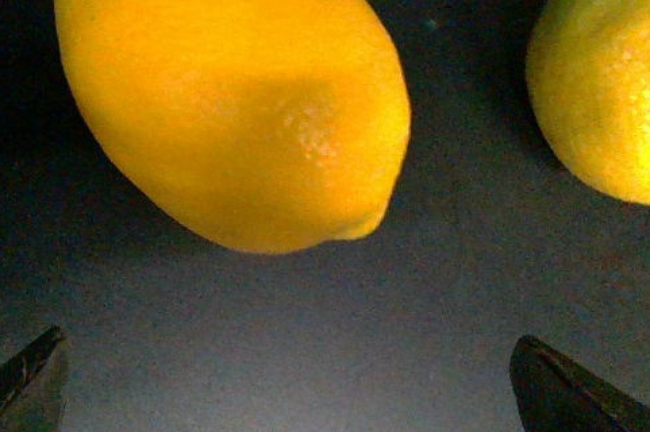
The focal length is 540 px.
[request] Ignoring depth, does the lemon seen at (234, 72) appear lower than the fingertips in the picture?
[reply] no
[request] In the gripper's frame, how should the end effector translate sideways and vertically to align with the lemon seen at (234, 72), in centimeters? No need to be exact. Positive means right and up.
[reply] (-1, 5)
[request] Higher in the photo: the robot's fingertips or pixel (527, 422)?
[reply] the robot's fingertips
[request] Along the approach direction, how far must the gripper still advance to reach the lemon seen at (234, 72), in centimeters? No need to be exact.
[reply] 2
